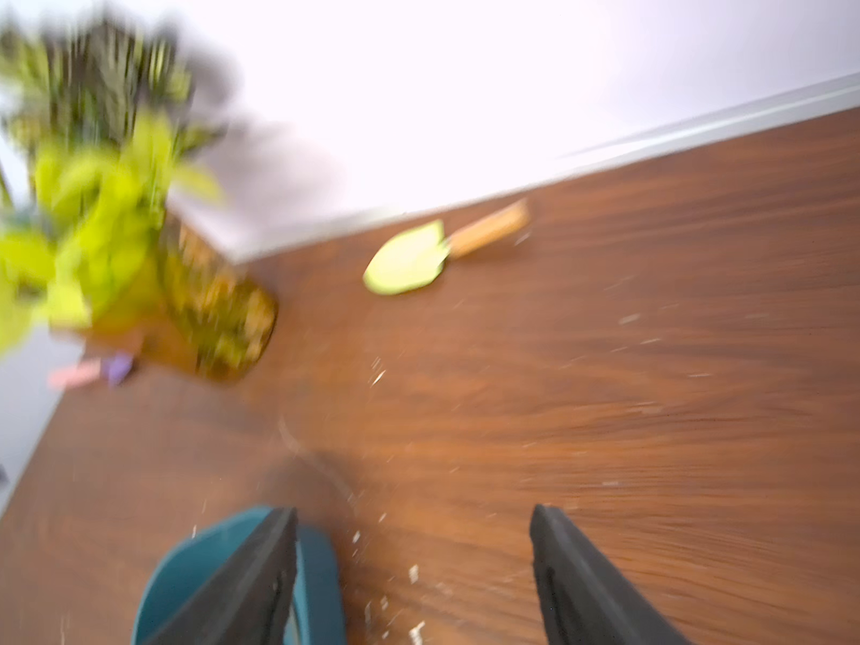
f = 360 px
- Compute the up-down displacement of the wooden handle seen at (498, 224) from the gripper's pointing axis in the gripper frame. (Unit: centimeters)
- 0.9 cm up
- Determine if the wooden handle seen at (498, 224) is positioned left of the end effector. Return a boolean.
- False
- Work out how far the wooden handle seen at (498, 224) is from the camera's viewpoint. (Unit: centimeters)
- 36.3 cm
- how far forward must the claw go to be level with the green trowel seen at (405, 265)
(Unit: centimeters)
- 34.6 cm
